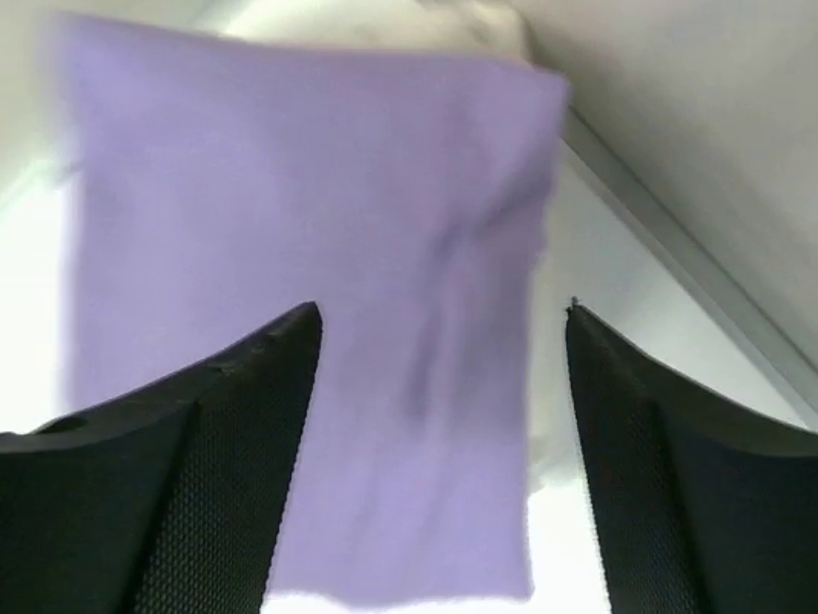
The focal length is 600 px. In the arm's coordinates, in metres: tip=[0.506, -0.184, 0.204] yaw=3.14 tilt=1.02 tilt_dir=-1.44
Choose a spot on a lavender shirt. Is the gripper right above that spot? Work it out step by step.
Lavender shirt: at (300, 277)
Where the gripper would land: (502, 320)
Offset right in the image ≈ -0.082 m
Offset up in the image ≈ 0.018 m
Image right, in the arm's axes = (cos(yaw), sin(yaw)) = (cos(3.14), sin(3.14)) = (-1.000, 0.002)
Image up, in the arm's axes = (-sin(yaw), cos(yaw)) = (-0.002, -1.000)
Move = offset right × image right + offset up × image up = -0.082 × (-1.000, 0.002) + 0.018 × (-0.002, -1.000) = (0.082, -0.018) m
Goal = tip + move = (0.506, -0.184) + (0.082, -0.018) = (0.588, -0.202) m
Length of the move = √(0.082² + (-0.018)²) = 0.084 m
Lined up (within 0.02 m)? 0.084 ≥ 0.02, so no
